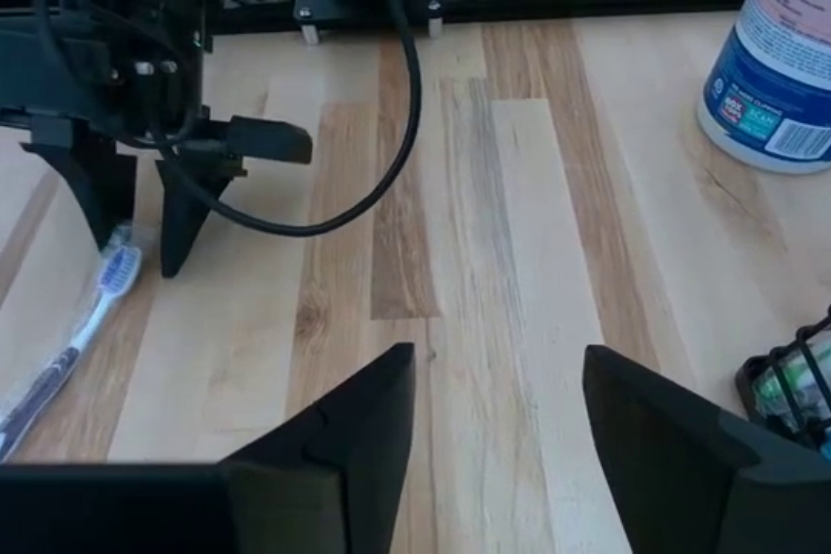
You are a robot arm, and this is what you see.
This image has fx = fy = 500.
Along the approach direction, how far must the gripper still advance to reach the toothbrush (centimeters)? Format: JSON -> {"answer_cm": 17.8}
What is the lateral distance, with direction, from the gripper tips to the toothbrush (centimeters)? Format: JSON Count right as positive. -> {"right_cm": -20.9}
